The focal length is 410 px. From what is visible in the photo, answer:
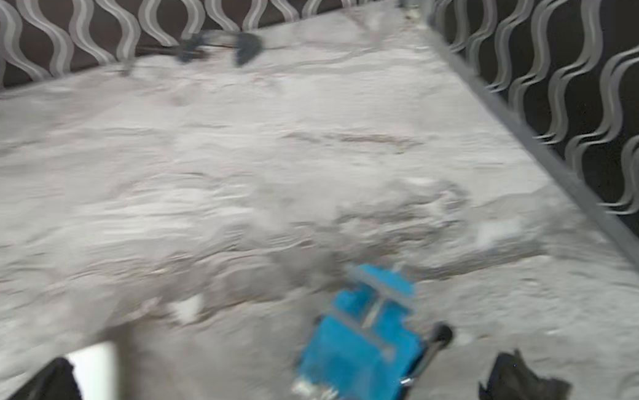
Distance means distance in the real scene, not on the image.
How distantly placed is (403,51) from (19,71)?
45.5cm

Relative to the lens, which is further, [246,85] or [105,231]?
[246,85]

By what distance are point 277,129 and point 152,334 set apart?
0.640ft

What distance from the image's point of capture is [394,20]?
1.590 ft

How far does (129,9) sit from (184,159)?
8.63 inches

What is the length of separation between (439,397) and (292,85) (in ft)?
0.945

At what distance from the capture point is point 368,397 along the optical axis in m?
0.224

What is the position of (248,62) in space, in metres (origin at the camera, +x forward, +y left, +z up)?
(0.445, 0.082, 0.146)

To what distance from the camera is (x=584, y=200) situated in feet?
1.108

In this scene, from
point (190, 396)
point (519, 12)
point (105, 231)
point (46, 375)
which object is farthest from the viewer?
point (519, 12)

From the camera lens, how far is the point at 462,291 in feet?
0.967

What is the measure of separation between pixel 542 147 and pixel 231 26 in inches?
14.64

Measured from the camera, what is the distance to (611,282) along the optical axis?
0.298m

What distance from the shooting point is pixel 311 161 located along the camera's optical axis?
36.2 centimetres

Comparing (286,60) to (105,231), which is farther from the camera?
(286,60)

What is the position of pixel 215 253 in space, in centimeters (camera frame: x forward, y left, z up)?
(31.1, 8.0, -3.6)

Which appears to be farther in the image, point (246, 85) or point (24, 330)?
point (246, 85)

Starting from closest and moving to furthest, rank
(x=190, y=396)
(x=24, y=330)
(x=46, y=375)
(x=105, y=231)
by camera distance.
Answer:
1. (x=46, y=375)
2. (x=190, y=396)
3. (x=24, y=330)
4. (x=105, y=231)

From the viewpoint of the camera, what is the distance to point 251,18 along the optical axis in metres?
0.504

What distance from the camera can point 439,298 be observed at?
0.292 meters

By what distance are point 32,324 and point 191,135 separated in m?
0.188

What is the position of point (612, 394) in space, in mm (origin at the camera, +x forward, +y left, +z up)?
(260, -161, -98)

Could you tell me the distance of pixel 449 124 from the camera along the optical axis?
38.4 centimetres
